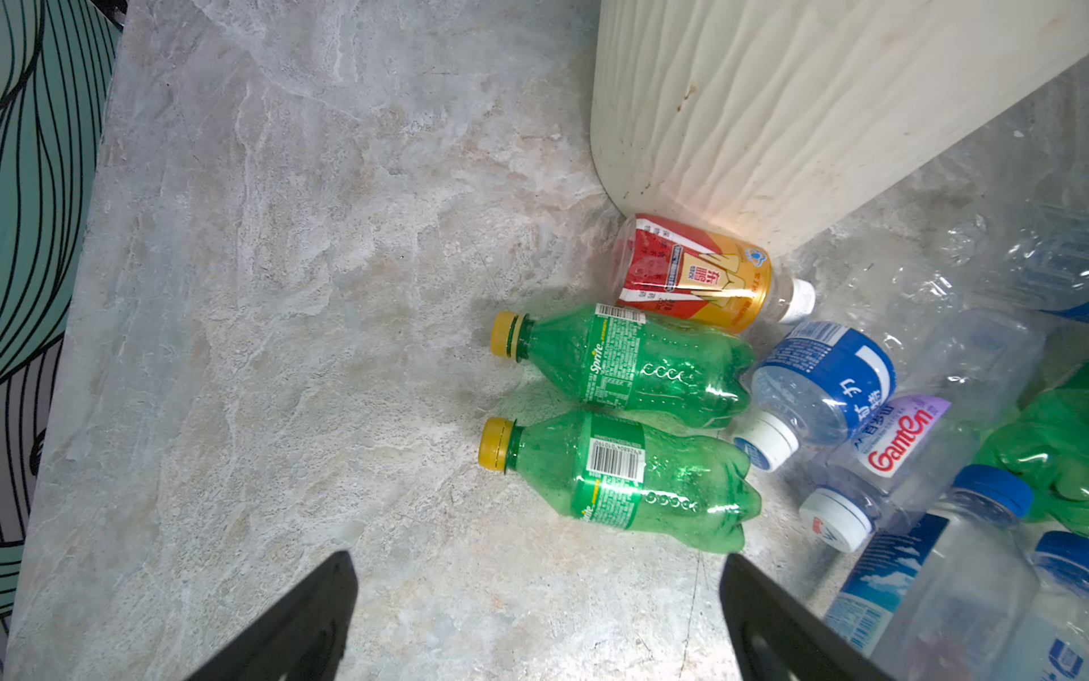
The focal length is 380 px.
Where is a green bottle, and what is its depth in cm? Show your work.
Pixel: (618, 474)
Opposite edges: (482, 436), (760, 507)
Size in pixels = √((760 - 482)² + (507 - 436)²) = 287 px
True size ≈ 16.1 cm
Depth = focal length × true size / size in pixels = 380 × 16.1 / 287 = 21.3 cm
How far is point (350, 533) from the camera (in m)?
0.26
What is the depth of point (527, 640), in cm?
24.3
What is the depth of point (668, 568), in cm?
25.3
